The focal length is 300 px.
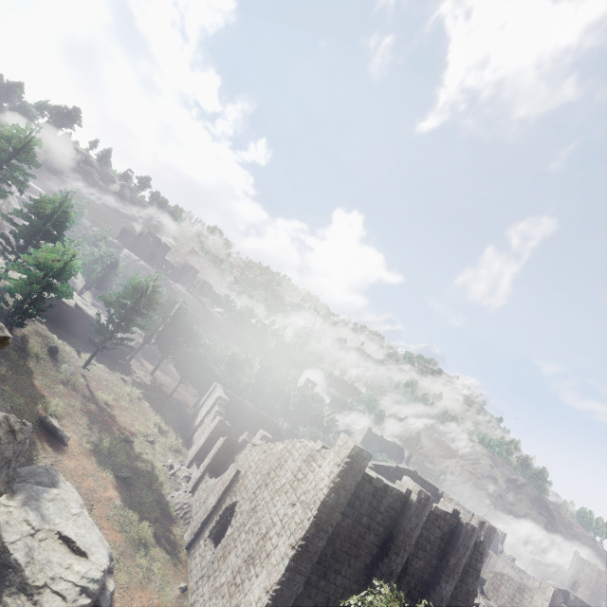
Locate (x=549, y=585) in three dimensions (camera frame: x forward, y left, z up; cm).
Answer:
(2906, -2357, -2702)

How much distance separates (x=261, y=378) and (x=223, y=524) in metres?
40.2

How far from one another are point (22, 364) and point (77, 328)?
47.7 ft

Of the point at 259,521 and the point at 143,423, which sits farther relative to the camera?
the point at 143,423

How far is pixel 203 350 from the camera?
47.7 meters

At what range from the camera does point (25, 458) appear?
16.8 metres

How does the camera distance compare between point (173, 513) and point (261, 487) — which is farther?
point (173, 513)

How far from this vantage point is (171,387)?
172ft

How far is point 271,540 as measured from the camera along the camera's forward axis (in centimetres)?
1537

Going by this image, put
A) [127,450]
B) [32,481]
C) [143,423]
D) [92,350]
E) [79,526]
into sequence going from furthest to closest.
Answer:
[92,350] > [143,423] > [127,450] > [32,481] > [79,526]

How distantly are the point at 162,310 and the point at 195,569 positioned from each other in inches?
1391

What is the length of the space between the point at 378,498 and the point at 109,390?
1116 inches

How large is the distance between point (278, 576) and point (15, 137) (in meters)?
49.3

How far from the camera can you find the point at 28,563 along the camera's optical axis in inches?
444

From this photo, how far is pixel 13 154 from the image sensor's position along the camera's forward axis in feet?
113

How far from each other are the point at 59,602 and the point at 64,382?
19514mm

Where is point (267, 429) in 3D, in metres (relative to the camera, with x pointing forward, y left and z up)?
(43.59, 5.11, -18.05)

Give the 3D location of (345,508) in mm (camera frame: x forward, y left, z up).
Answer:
(14750, -2051, -9979)

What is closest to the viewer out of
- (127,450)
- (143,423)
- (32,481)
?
(32,481)

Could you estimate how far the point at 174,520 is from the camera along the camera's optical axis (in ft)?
73.8

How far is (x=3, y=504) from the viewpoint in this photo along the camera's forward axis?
12562 millimetres

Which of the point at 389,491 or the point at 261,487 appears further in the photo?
the point at 261,487

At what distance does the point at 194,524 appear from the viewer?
21.6 meters
